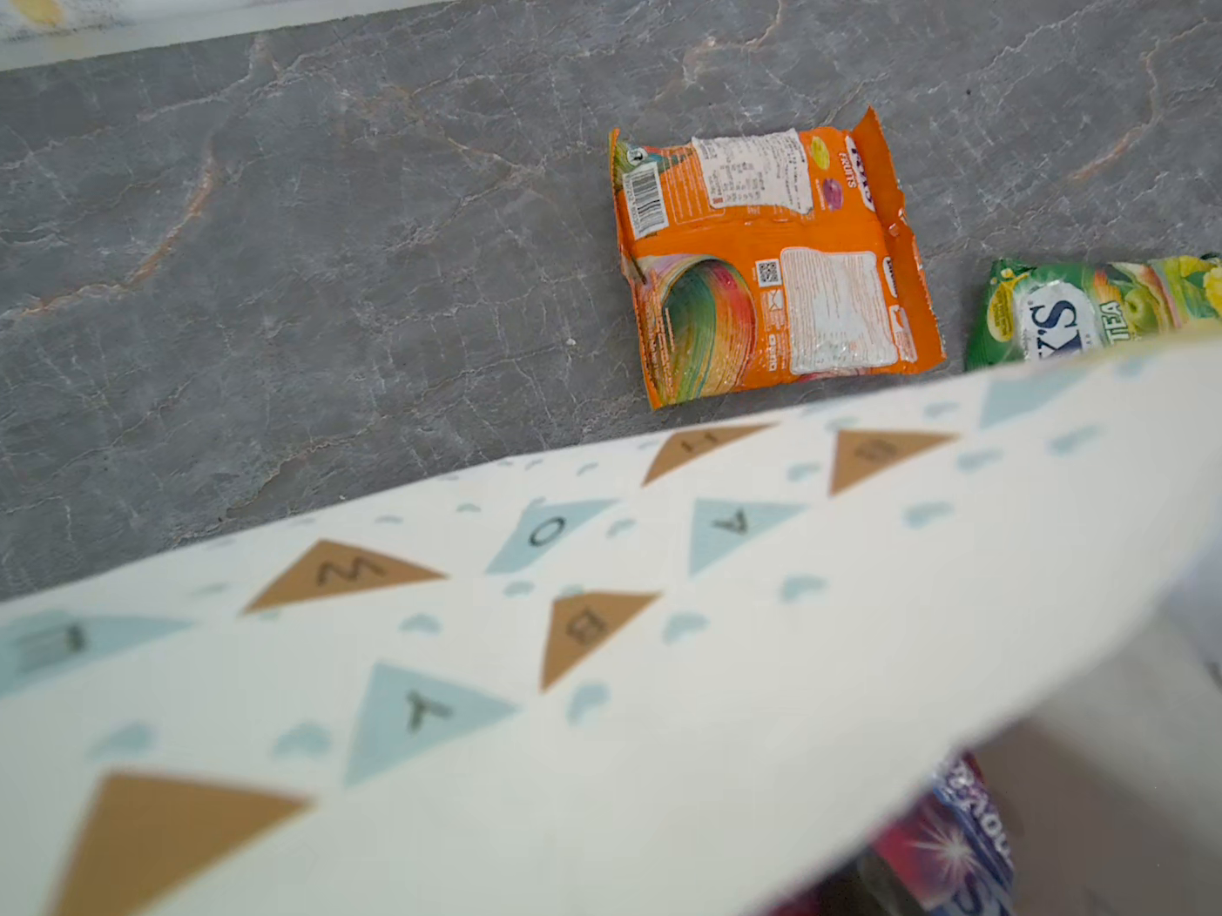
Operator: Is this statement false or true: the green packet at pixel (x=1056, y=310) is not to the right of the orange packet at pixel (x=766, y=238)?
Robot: False.
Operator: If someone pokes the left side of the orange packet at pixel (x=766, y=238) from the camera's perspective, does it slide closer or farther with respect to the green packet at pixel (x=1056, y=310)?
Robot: Closer.
